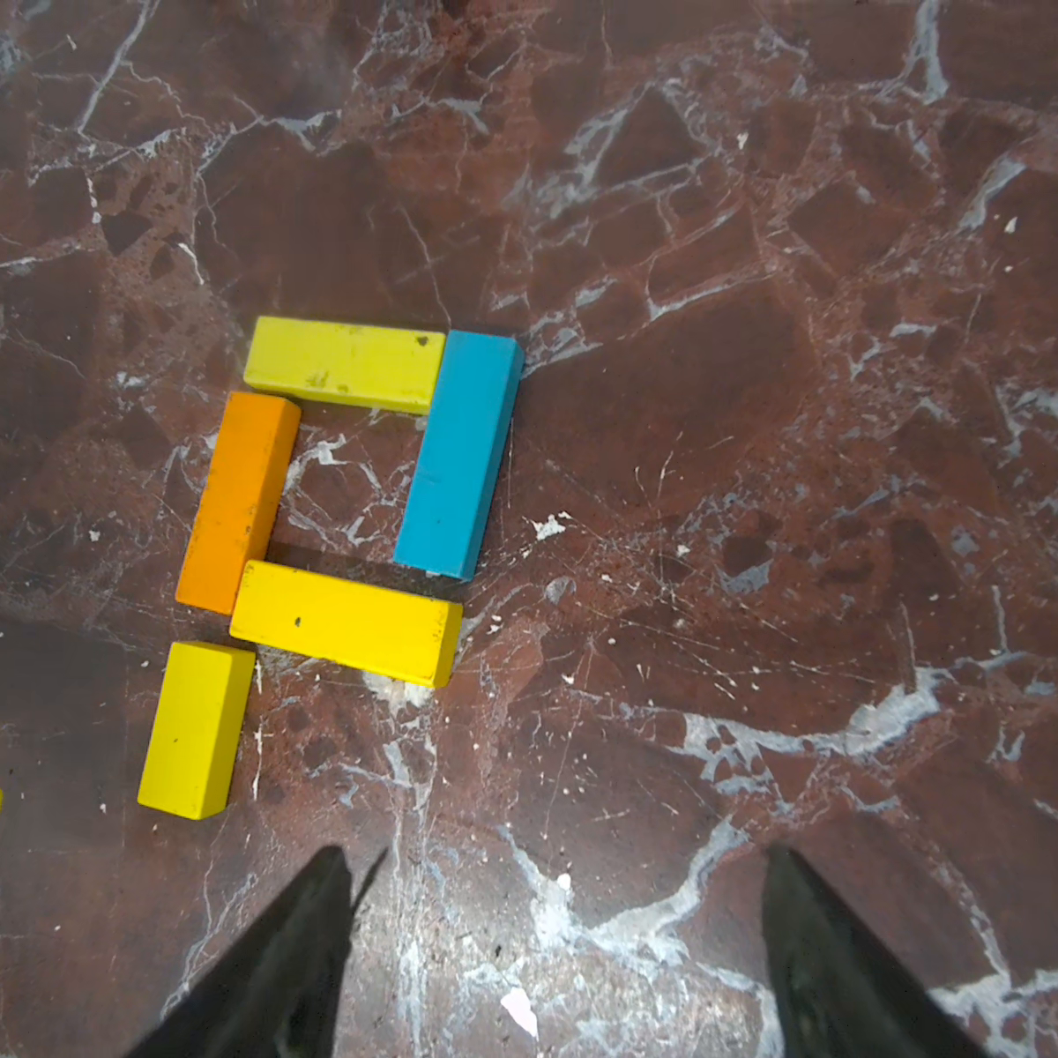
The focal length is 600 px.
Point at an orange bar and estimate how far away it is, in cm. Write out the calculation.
Pixel: (237, 505)
Edge pixels: (204, 492), (277, 512)
Size in pixels = sqrt((277 - 204)^2 + (512 - 492)^2) = 76 px
Real size ≈ 3.2 cm
Depth = focal length * real size / size in pixels = 600 * 3.2 / 76 = 25.3 cm
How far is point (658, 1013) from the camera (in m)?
0.201
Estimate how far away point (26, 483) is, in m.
0.294
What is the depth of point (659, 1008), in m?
0.201
